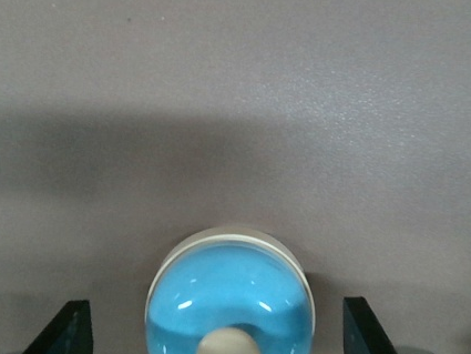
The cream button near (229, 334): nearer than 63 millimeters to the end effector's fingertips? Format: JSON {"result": true}
